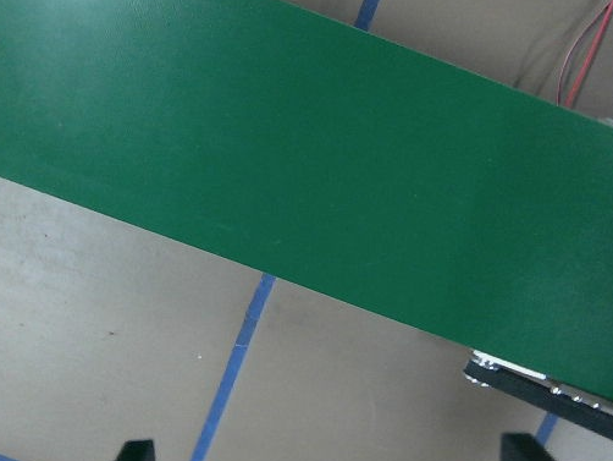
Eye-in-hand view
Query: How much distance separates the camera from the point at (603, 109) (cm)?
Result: About 39.9 centimeters.
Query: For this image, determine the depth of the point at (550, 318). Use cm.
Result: About 34.5 centimeters.
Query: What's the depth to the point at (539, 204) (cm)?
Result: About 33.4 centimeters.
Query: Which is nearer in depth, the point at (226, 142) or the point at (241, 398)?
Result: The point at (226, 142).
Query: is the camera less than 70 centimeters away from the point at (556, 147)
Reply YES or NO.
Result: YES.
